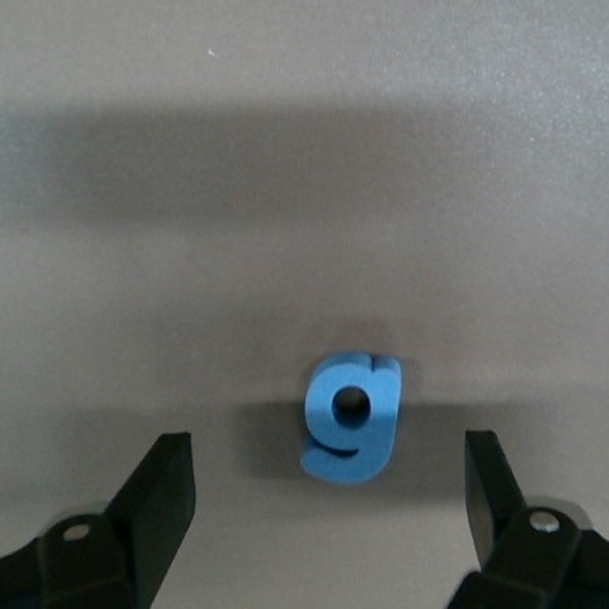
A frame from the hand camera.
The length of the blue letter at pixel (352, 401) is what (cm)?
3.4 centimeters
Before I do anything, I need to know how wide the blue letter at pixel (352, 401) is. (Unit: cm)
2.3 centimeters
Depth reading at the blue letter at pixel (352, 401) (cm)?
16.5 centimeters
